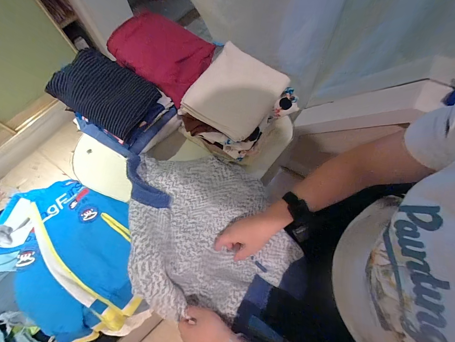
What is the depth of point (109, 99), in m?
0.464
